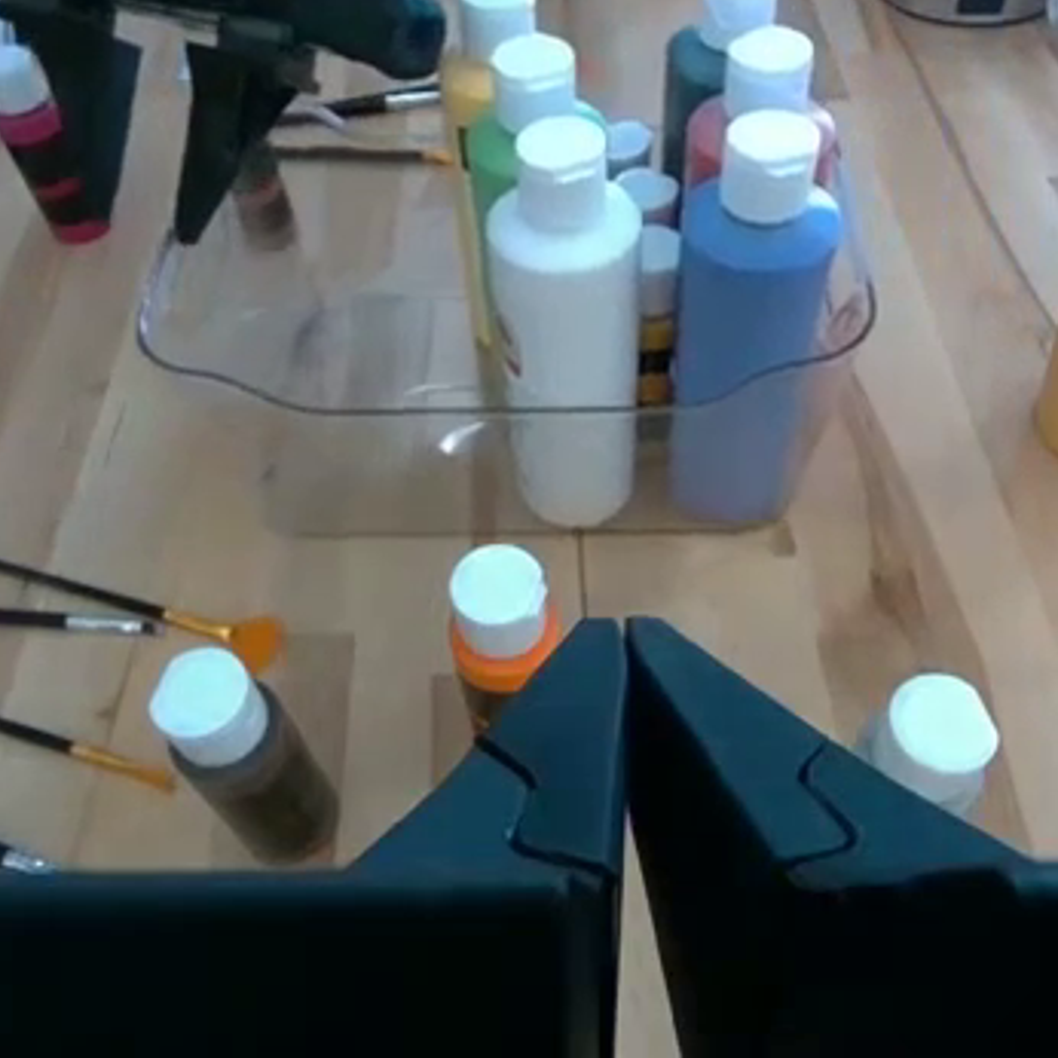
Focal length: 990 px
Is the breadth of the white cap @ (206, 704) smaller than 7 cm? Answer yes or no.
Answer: yes
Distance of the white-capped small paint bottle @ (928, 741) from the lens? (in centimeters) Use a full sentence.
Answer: In this image, the depth of the white-capped small paint bottle @ (928, 741) is roughly 24.4 cm.
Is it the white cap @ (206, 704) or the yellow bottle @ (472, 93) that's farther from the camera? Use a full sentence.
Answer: Ranking the white cap @ (206, 704) and the yellow bottle @ (472, 93) by depth, the farther comes out as the yellow bottle.
